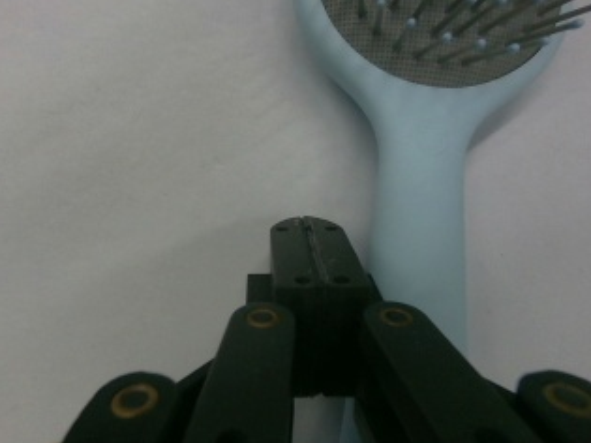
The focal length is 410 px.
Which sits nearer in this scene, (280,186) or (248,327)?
(248,327)

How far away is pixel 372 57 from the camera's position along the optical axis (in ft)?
0.279

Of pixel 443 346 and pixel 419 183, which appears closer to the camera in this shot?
pixel 443 346

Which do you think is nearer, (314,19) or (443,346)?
(443,346)

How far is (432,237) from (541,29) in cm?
5.0

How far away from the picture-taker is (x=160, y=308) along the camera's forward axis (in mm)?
110

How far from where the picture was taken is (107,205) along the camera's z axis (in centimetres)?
11.3

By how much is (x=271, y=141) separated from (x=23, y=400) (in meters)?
0.099

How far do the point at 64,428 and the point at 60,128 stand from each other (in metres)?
0.085

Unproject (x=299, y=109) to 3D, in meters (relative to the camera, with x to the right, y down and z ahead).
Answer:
(0.001, -0.033, 0.120)

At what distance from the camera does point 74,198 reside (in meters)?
0.113

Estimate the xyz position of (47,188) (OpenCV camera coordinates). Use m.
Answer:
(-0.072, -0.010, 0.113)

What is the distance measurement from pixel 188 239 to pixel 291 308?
49 mm

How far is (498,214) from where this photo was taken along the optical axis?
0.118 metres

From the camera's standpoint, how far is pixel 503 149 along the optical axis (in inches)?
4.76

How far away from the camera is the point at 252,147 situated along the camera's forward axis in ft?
0.385

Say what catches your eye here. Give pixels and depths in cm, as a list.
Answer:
- brush handle (421, 224): 8.7 cm

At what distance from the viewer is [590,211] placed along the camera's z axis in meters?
0.119
